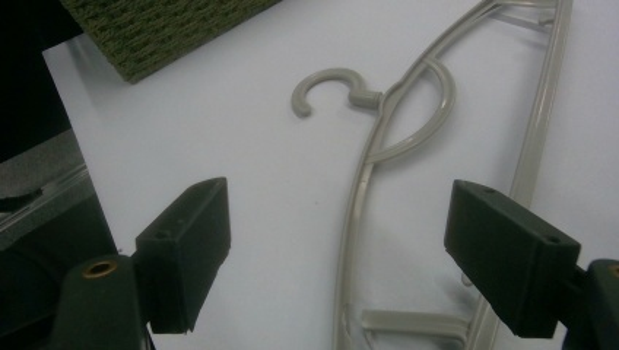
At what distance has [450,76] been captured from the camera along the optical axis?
249 mm

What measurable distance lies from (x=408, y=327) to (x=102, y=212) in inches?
9.43

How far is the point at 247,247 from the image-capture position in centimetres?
20.9

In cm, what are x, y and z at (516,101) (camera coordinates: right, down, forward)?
(15.4, -5.5, 23.5)

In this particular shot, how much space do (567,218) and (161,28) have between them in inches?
15.34

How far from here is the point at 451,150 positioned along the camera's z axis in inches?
8.69

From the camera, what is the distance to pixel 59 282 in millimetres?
284

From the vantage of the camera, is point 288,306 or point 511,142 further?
point 511,142

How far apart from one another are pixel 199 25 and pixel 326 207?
0.28 metres

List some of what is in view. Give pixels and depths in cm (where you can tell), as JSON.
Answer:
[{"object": "hanger", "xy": [358, 197]}, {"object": "basket", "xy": [161, 29], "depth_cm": 33.9}]

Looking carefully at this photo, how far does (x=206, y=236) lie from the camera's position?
0.08m

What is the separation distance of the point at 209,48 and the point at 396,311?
1.112 ft

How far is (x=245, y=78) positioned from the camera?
12.60 inches

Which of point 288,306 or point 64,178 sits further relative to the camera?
point 64,178

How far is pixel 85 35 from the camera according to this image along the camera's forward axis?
45.1 centimetres

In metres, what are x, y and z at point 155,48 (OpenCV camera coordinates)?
(-0.168, -0.138, 0.345)

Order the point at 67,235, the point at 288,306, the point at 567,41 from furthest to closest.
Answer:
1. the point at 67,235
2. the point at 567,41
3. the point at 288,306

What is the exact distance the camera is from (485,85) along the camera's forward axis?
9.86 inches
